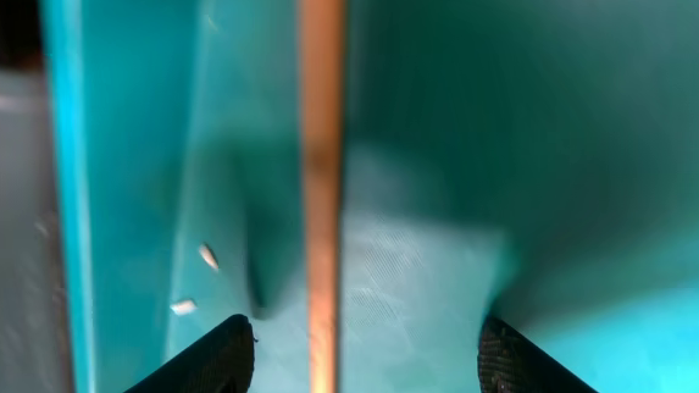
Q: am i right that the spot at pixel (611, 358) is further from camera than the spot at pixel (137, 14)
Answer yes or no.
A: yes
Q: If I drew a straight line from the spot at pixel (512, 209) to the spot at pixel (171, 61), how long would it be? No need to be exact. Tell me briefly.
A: Close to 7 centimetres.
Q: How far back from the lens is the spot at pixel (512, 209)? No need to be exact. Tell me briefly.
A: 8 centimetres from the camera.
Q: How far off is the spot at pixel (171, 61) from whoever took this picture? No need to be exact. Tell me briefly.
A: 7 centimetres, roughly.
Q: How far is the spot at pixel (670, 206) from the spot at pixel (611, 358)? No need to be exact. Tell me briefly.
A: 4 centimetres
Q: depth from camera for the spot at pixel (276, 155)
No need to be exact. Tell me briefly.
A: About 8 centimetres.
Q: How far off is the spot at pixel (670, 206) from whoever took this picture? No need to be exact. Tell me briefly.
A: Approximately 7 centimetres.
